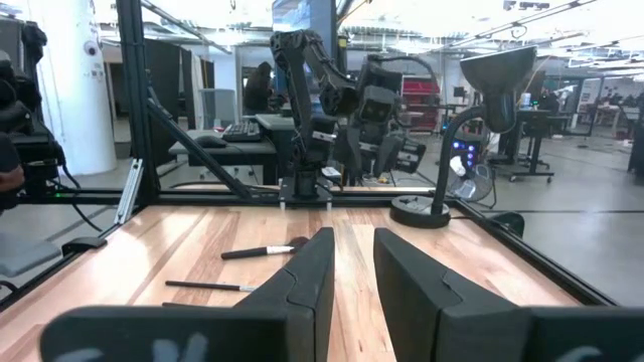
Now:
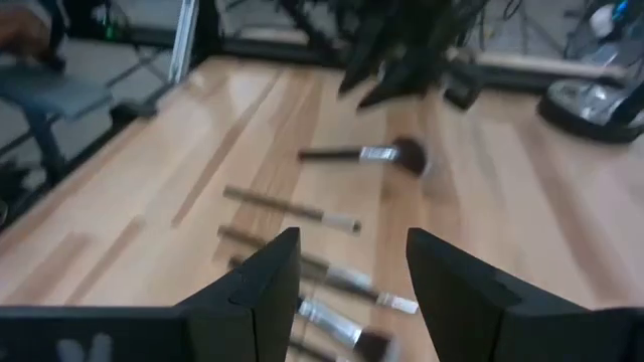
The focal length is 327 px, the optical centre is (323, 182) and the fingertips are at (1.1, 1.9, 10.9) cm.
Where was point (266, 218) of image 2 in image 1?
[198, 294]
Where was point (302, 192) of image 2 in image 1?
[225, 277]
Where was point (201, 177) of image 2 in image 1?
[145, 279]
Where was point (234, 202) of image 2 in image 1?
[174, 289]
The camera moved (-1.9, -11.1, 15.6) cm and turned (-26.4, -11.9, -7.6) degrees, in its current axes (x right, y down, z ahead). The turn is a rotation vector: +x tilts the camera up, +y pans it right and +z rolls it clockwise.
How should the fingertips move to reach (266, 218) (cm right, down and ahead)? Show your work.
Same point in image 1: (198, 294)
Lens distortion: small
With the camera's turn undone = (198, 294) rotated by (26.4, 11.9, 7.6) degrees = (272, 126)
Disparity in y = 126 − 218 = -92 px
Pixels from centre = 126 − 182 = -56 px
Depth = (focal length × move down − pixels from centre × move ahead) / disparity = (327 × (-11.1) − (-56) × 15.6) / (-92) = (-3629.7 − (-873.6)) / (-92) = -2756.1 / (-92) = 30.0 cm
Right of the camera = (x − centre x) × depth / focal length = (266 − 323) × 30.0 / 327 = -5.2 cm
Down from the camera = (y − centre y) × depth / focal length = (218 − 182) × 30.0 / 327 = 3.3 cm
From the fingertips = (right, down, depth) − fingertips = (-5.2, 3.3, 30.0) − (1.1, 1.9, 10.9) = (-6.3, 1.4, 19.1) cm
Would the fingertips close on that exact spot? no
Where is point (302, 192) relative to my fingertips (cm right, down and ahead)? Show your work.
Same point in image 1: (225, 277)
Lens distortion: small
With the camera's turn undone = (225, 277) rotated by (26.4, 11.9, 7.6) degrees = (296, 114)
Disparity in y = 114 − 192 = -78 px
Pixels from centre = 114 − 182 = -68 px
Depth = (focal length × move down − pixels from centre × move ahead) / disparity = (327 × (-11.1) − (-68) × 15.6) / (-78) = (-3629.7 − (-1060.8)) / (-78) = -2568.9 / (-78) = 32.9 cm
Right of the camera = (x − centre x) × depth / focal length = (302 − 323) × 32.9 / 327 = -2.1 cm
Down from the camera = (y − centre y) × depth / focal length = (192 − 182) × 32.9 / 327 = 1.0 cm
From the fingertips = (right, down, depth) − fingertips = (-2.1, 1.0, 32.9) − (1.1, 1.9, 10.9) = (-3.2, -0.9, 22.0) cm
Would the fingertips close on that exact spot? no
